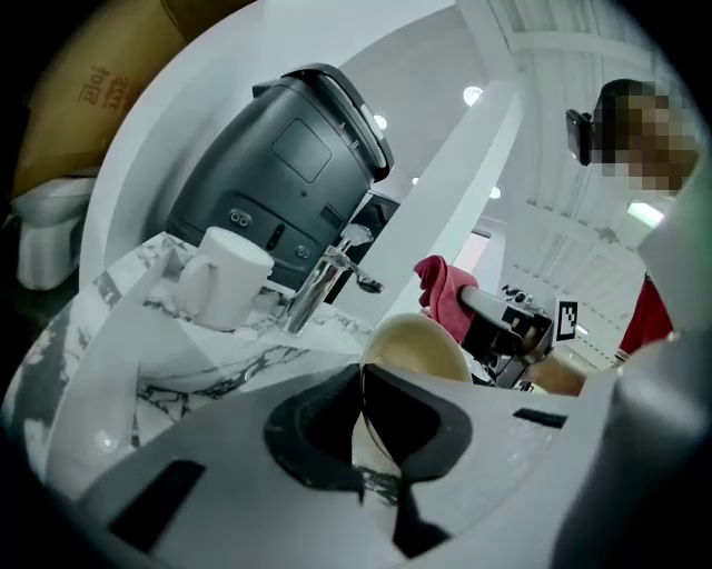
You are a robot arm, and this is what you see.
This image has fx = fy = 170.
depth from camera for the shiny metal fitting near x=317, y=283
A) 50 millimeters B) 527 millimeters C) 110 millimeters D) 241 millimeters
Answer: D
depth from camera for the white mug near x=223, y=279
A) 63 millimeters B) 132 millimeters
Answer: B
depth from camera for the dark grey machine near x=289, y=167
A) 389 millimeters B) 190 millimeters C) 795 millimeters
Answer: A
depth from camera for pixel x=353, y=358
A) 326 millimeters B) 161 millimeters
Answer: A
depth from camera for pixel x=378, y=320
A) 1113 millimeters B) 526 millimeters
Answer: B
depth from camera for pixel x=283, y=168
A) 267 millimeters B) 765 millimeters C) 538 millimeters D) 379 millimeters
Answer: D
